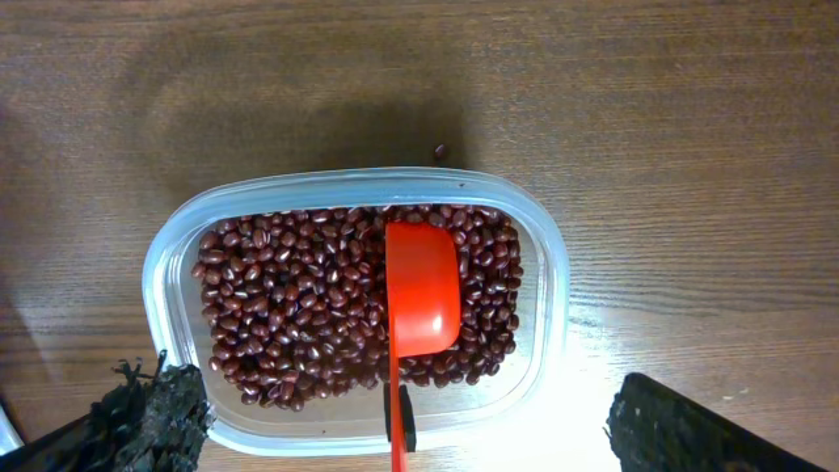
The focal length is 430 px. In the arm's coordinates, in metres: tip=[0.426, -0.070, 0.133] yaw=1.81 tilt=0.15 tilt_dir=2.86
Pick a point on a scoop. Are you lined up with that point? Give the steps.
Scoop: at (421, 256)
Spot straight below the gripper: (401, 265)
Error right in the picture ≈ 0.009 m
Error up in the picture ≈ 0.002 m
Picture right, in the arm's axes = (cos(yaw), sin(yaw)) = (cos(1.81), sin(1.81)) = (-0.237, 0.972)
Picture up, in the arm's axes = (-sin(yaw), cos(yaw)) = (-0.972, -0.237)
Move = error right × picture right + error up × picture up = 0.009 × (-0.237, 0.972) + 0.002 × (-0.972, -0.237) = (-0.004, 0.008) m
Target = tip + move = (0.426, -0.070) + (-0.004, 0.008) = (0.422, -0.062) m
Distance to move = √((-0.004)² + 0.008²) = 0.009 m
Lined up (within 0.02 m)? 0.009 < 0.02, so yes
